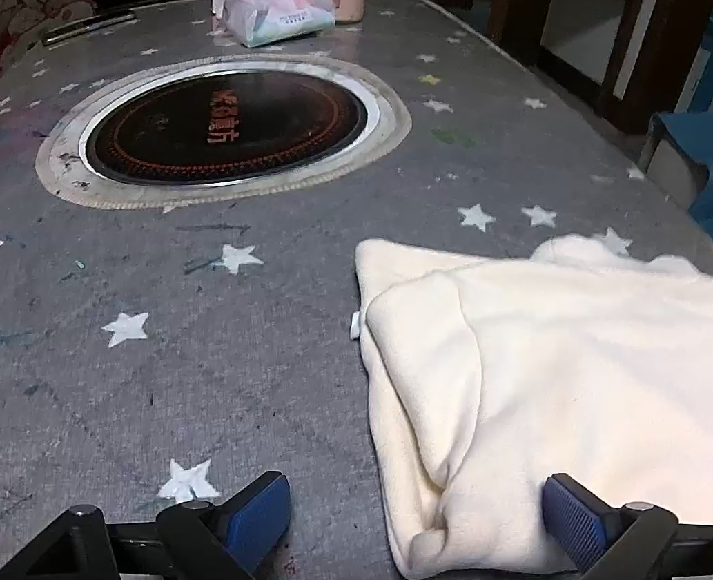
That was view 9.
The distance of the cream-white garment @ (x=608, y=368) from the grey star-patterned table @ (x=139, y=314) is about 21.1 cm.
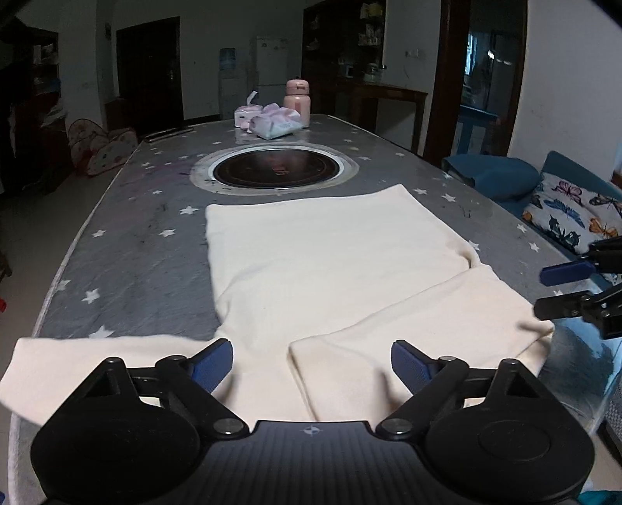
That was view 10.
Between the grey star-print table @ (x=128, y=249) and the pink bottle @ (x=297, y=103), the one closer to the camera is the grey star-print table.
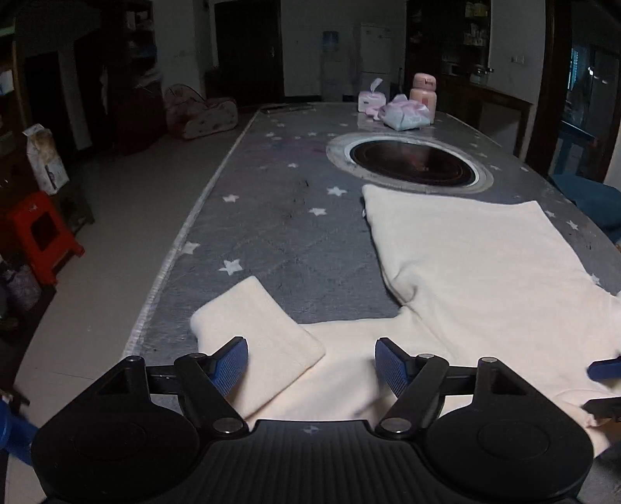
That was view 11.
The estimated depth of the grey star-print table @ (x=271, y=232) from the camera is 30.3 cm.
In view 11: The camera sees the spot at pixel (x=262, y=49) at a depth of 345.4 cm.
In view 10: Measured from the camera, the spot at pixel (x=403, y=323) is 21.0 cm away.
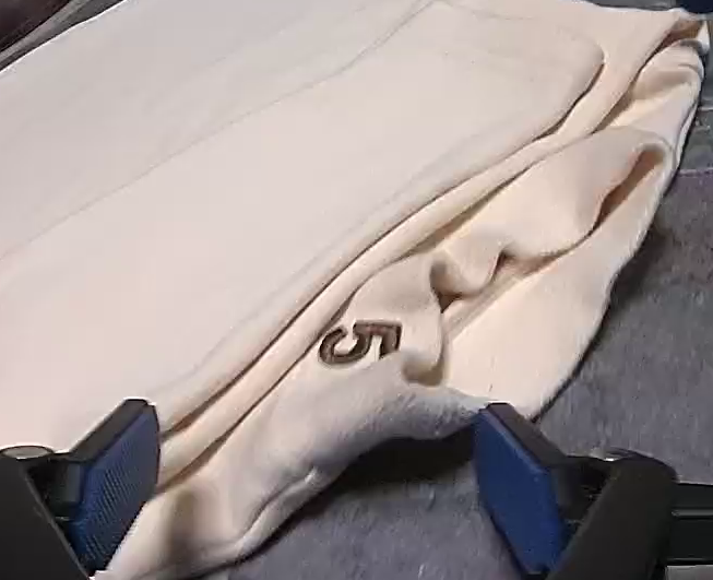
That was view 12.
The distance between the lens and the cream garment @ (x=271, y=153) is 24.6 cm.
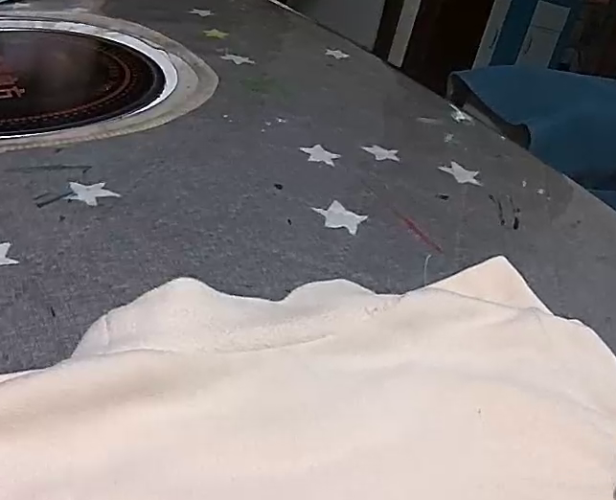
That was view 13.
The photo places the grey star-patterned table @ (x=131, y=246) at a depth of 28.7 cm.
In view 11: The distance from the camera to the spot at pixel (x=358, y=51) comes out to 333.6 cm.
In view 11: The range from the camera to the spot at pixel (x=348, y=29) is 326.7 cm.
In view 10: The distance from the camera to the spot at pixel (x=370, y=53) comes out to 261.2 cm.
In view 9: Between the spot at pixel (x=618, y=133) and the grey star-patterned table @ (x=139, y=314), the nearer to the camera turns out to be the grey star-patterned table @ (x=139, y=314).
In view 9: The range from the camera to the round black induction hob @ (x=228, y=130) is 38.6 cm.
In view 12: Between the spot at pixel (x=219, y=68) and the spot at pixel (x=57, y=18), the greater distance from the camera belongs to the spot at pixel (x=57, y=18).
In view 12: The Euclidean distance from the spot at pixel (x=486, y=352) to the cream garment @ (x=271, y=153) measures 10.0 cm.
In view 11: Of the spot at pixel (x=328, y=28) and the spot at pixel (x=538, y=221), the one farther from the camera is the spot at pixel (x=328, y=28).
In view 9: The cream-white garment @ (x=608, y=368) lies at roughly 18.7 cm from the camera.
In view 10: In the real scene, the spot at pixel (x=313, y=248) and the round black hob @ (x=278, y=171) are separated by 26.6 cm, point to point.
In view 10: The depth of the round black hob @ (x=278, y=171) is 49.6 cm.
